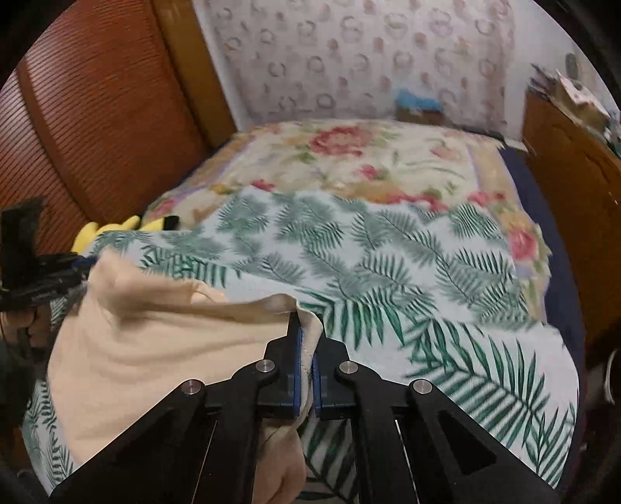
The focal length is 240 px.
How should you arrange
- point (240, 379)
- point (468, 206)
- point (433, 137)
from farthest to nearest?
1. point (433, 137)
2. point (468, 206)
3. point (240, 379)

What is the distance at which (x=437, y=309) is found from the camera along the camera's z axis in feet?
1.04

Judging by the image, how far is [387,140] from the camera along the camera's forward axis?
0.85 meters

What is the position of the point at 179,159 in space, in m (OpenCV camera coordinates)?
(-0.620, -0.485, 1.005)

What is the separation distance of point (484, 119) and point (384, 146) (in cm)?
117.6

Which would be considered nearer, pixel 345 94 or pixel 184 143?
pixel 184 143

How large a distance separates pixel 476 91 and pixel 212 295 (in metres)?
1.90

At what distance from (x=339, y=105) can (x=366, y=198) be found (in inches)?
54.37

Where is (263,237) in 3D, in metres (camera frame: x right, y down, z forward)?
(-0.099, -0.048, 0.577)

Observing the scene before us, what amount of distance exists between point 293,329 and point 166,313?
0.09m

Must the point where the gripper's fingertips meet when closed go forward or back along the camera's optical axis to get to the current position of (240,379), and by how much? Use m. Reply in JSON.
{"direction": "back", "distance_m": 0.061}

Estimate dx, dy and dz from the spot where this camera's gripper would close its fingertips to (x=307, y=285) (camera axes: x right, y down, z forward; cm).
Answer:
(0.5, 1.7, 32.7)

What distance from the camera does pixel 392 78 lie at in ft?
4.08

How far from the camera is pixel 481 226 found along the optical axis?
0.39m

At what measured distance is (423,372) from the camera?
0.11 metres

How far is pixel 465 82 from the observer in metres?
1.00

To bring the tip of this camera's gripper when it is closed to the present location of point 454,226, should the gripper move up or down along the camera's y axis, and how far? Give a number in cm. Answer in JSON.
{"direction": "up", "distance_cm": 9.7}

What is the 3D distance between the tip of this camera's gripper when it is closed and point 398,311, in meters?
0.06

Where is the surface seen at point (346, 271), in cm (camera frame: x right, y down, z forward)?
(8.2, 2.8, 45.7)

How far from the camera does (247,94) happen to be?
1698 millimetres

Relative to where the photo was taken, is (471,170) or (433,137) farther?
(433,137)

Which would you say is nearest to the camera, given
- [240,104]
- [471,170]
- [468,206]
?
[468,206]

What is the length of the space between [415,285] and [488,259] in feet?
0.53

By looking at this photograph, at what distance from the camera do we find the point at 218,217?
67.6 cm

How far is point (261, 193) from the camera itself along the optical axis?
724mm

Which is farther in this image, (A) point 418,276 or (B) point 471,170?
(B) point 471,170

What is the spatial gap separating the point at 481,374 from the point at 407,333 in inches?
2.17
